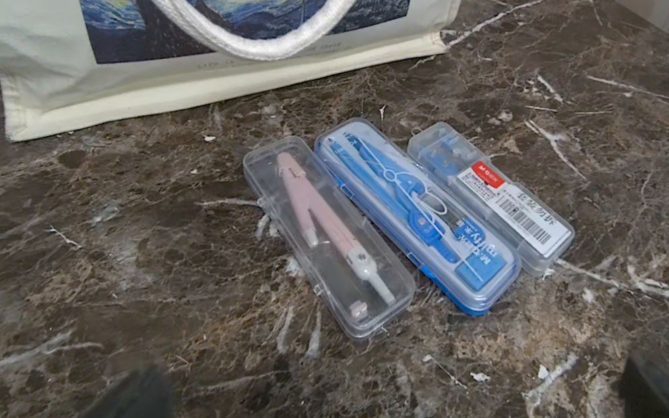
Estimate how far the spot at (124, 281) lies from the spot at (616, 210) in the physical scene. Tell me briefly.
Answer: A string stretched from the spot at (616, 210) to the spot at (124, 281) would measure 32.7 centimetres.
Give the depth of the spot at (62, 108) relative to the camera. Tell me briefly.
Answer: The range from the camera to the spot at (62, 108) is 33.2 centimetres.
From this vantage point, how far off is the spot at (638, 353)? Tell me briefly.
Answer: Relative to the camera, the spot at (638, 353) sits at a depth of 25.4 centimetres.
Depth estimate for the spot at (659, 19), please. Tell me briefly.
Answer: The distance from the camera to the spot at (659, 19) is 55.0 centimetres.
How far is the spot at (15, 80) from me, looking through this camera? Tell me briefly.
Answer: Along the camera's viewing axis, the spot at (15, 80) is 31.0 centimetres out.
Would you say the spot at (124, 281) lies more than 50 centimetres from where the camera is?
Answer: no
